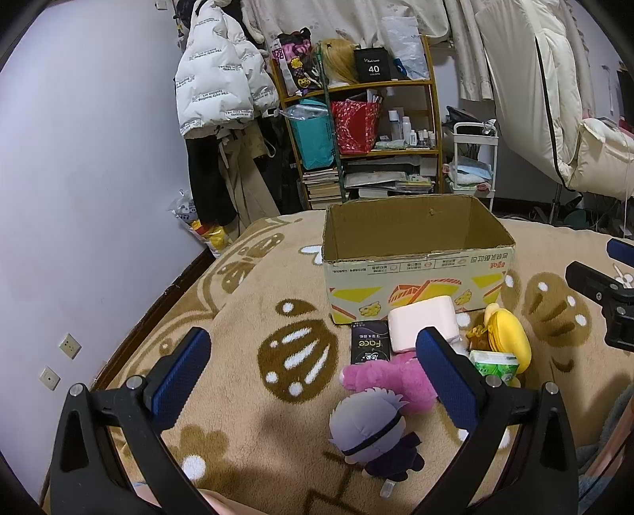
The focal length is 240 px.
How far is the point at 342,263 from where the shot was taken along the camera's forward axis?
25.3cm

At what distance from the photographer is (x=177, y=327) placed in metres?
0.395

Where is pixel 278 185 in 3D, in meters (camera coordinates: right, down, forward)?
(-0.185, -0.381, 1.236)

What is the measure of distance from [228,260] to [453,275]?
47.5 cm

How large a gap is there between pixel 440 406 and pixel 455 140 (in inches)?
35.02

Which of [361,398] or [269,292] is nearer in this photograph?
[361,398]

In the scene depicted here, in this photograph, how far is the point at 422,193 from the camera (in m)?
1.061

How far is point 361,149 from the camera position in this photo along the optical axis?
100.8 centimetres

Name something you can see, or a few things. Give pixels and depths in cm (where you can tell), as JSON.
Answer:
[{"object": "wall", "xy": [79, 178]}, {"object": "yellow plush", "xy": [511, 337], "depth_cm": 19.5}, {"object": "green tissue pack", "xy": [495, 367], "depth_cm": 16.2}, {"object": "pink plush", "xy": [392, 380], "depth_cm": 21.2}, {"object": "black packet", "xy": [369, 348], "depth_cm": 27.1}, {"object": "grey-haired doll", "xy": [373, 432], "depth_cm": 16.5}]

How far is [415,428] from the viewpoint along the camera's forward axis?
7.77 inches

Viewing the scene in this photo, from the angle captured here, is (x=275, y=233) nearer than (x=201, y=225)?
Yes

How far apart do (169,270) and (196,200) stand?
39.8 centimetres

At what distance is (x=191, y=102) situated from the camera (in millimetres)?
671

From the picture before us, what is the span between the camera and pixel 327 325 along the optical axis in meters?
0.331

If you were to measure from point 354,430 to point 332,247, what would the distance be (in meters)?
0.241

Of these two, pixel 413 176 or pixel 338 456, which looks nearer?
pixel 338 456

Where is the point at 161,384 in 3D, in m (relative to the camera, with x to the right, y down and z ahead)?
(-0.051, 0.042, 0.061)

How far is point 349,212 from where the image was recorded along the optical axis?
36.9 centimetres
